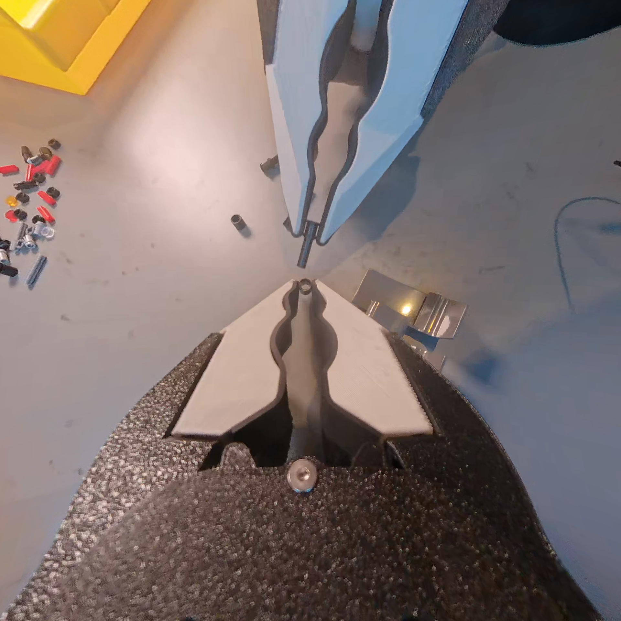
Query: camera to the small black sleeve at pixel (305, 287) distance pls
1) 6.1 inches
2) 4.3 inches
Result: 1)
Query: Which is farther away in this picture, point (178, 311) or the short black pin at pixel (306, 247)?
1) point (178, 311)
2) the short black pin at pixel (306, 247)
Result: 1)
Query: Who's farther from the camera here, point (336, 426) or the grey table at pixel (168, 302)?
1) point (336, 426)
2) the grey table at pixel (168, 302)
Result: 2)
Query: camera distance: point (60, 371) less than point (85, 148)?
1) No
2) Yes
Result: 2)
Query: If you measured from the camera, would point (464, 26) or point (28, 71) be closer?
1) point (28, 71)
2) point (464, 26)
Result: 2)
